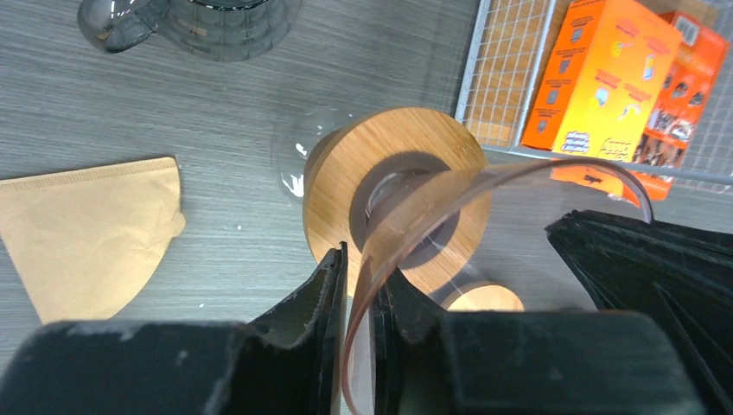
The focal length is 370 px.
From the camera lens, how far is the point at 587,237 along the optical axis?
0.443ft

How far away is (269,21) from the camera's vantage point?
229mm

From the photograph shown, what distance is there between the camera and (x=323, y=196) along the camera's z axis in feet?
0.549

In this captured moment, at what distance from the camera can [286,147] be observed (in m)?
0.295

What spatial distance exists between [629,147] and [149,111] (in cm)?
41.1

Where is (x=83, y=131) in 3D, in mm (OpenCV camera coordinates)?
(-188, -51, 245)

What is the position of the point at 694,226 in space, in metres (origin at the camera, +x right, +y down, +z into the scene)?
(0.465, 0.025, 0.524)

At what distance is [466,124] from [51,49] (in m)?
0.303

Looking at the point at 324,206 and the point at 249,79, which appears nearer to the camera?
the point at 324,206

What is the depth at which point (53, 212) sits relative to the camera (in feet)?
0.810

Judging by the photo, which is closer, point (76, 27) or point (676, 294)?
point (676, 294)

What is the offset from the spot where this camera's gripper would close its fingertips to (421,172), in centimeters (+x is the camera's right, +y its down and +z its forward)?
(2.9, -3.5, 3.0)

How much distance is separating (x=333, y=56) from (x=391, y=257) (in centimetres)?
21.5

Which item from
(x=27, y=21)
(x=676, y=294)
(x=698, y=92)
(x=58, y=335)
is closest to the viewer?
(x=58, y=335)

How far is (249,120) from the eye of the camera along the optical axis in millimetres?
280

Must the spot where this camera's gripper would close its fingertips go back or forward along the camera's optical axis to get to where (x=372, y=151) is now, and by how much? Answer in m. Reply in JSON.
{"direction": "forward", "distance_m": 0.019}

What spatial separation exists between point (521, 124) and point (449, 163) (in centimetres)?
11.4

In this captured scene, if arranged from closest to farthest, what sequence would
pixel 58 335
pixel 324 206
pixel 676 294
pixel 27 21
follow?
pixel 58 335, pixel 676 294, pixel 324 206, pixel 27 21

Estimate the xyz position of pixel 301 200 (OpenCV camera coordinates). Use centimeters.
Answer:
(-5.4, -0.7, 31.1)

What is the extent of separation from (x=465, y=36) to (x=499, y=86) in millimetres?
53

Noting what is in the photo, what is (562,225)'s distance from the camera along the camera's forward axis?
143 millimetres

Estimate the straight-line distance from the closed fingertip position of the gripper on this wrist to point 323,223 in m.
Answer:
0.028

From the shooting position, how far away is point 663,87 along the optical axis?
0.372 meters

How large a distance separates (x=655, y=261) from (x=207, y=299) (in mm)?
298

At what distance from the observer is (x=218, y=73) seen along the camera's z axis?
26.4 cm

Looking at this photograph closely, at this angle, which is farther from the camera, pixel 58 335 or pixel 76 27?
pixel 76 27

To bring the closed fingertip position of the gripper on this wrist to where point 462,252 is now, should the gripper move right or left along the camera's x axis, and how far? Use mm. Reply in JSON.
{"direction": "right", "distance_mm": 56}
